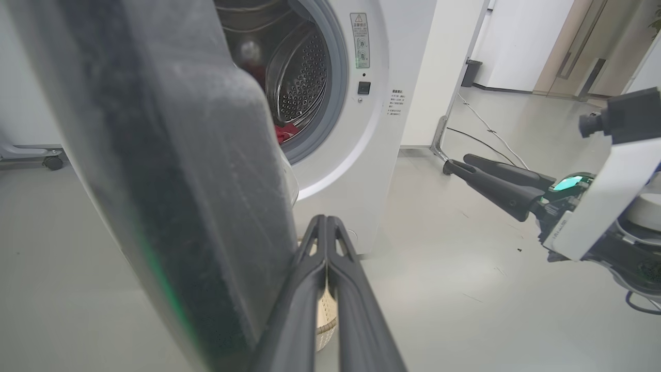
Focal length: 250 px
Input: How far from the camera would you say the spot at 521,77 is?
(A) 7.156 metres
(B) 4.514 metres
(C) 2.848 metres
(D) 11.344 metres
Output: (C) 2.848 metres
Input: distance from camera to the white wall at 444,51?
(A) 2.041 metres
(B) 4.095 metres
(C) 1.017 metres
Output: (C) 1.017 metres
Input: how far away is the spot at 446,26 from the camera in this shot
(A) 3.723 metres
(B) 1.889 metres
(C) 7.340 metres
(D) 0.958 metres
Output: (D) 0.958 metres
